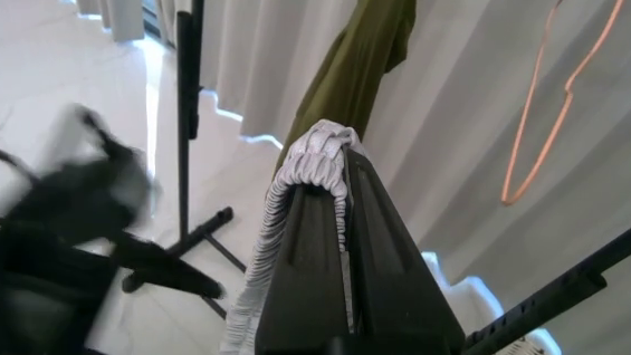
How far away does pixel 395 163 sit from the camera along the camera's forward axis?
4.017ft

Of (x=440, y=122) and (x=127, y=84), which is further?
(x=127, y=84)

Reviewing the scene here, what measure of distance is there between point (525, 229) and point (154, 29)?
6.263ft

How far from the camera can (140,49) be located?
5.828 ft

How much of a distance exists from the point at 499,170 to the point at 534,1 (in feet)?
1.417

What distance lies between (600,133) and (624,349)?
65.0 centimetres

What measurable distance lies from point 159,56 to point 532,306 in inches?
72.99

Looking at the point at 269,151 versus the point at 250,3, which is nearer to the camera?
the point at 250,3

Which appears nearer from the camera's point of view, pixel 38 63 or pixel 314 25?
pixel 314 25

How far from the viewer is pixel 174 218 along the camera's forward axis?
1.190 m

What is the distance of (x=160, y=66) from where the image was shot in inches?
68.08

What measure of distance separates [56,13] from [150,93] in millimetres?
792

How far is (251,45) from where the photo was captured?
135.8 centimetres

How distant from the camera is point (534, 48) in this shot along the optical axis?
84.2 cm

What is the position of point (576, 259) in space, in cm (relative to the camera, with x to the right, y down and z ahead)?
(72.2, 22.7, 101.3)

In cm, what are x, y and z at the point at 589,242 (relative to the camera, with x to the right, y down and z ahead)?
(72.6, 17.3, 97.2)

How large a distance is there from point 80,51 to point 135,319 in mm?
1350

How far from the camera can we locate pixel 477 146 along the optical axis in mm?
1024

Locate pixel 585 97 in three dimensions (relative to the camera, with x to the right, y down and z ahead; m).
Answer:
(0.619, -0.183, 0.832)

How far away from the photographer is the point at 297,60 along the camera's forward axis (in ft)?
4.226

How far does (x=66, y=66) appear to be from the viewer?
5.062ft

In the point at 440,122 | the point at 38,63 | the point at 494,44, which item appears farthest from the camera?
the point at 38,63

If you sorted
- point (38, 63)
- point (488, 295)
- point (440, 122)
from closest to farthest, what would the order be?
point (440, 122) < point (488, 295) < point (38, 63)
